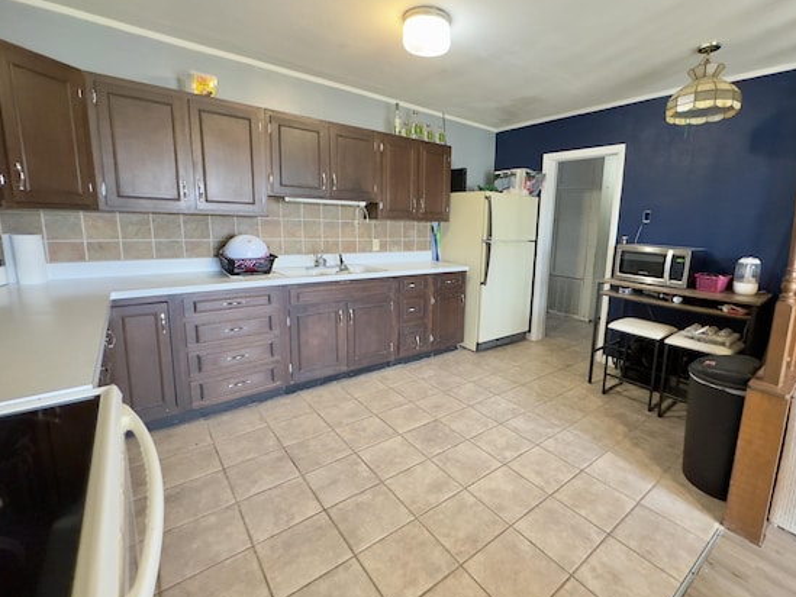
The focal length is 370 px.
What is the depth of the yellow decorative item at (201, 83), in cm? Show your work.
Opposite edges: (188, 84), (218, 84)
True size: about 19.7 cm
Size in pixels = 218 - 188 = 30 px
Distance = focal length * true size / size in pixels = 370 * 19.7 / 30 = 243.0 cm
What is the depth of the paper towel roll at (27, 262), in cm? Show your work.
Opposite edges: (26, 234), (33, 284)
True size: about 28.8 cm
Size in pixels = sqrt((33 - 26)^2 + (284 - 234)^2) = 50 px
Distance = focal length * true size / size in pixels = 370 * 28.8 / 50 = 213.1 cm
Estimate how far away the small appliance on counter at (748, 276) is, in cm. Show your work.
Opposite edges: (746, 256), (746, 296)
True size: about 27.3 cm
Size in pixels = 296 - 256 = 40 px
Distance = focal length * true size / size in pixels = 370 * 27.3 / 40 = 252.5 cm
